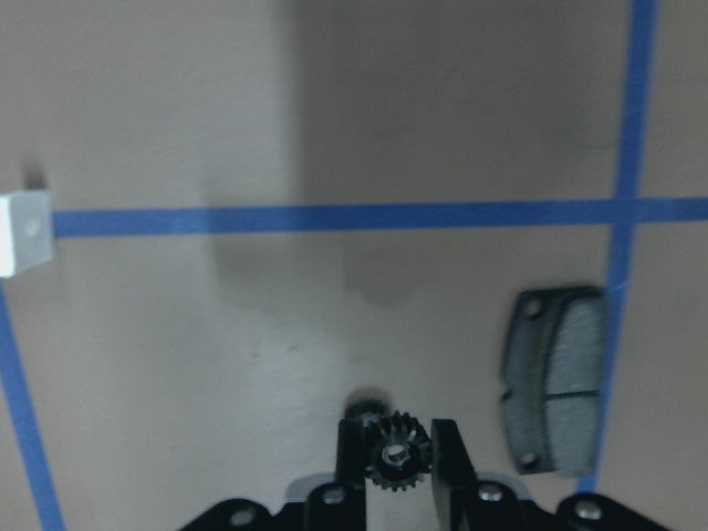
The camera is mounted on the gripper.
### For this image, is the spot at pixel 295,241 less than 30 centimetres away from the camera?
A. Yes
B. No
A. Yes

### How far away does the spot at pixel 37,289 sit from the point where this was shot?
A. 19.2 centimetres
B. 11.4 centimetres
A. 19.2 centimetres

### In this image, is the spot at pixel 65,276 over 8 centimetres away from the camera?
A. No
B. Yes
B. Yes

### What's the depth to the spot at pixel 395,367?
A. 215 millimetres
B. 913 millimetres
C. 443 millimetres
A. 215 millimetres

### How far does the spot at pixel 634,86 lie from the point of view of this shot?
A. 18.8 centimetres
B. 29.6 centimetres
A. 18.8 centimetres

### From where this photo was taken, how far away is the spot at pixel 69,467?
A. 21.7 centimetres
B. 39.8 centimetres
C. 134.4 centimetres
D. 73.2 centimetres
A. 21.7 centimetres

